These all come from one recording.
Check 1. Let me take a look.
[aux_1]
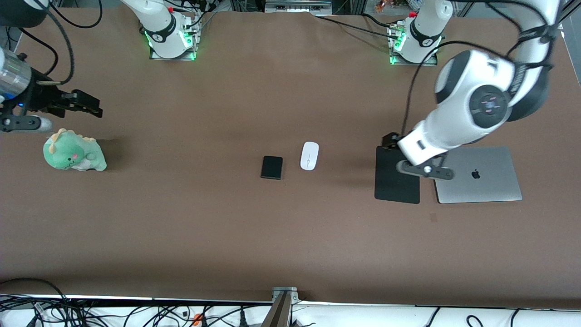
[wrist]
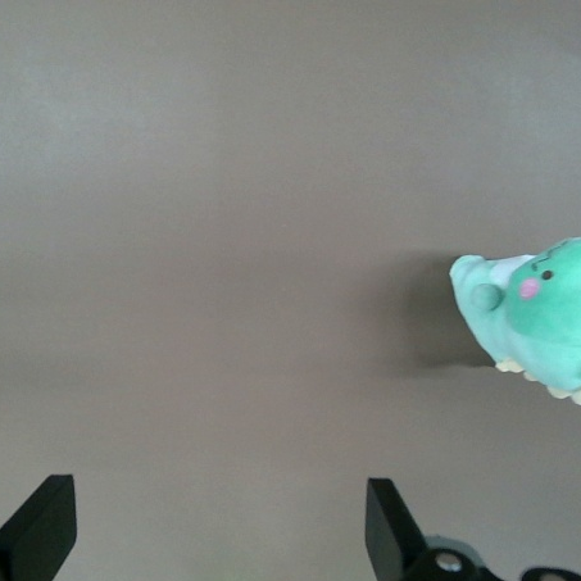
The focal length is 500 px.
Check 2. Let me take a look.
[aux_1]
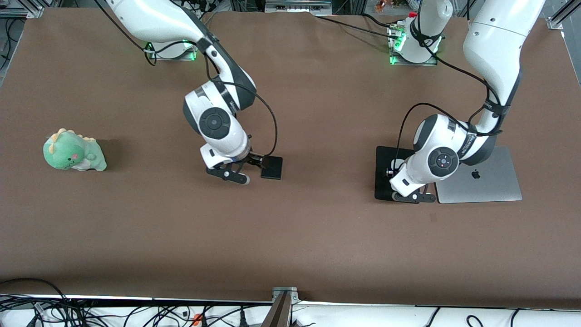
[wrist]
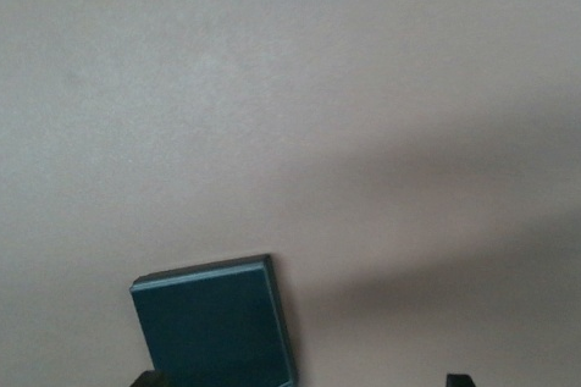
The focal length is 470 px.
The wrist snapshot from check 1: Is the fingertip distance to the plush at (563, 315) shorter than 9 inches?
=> no
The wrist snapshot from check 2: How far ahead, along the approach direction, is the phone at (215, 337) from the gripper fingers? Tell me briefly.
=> Around 3.2 inches to go.
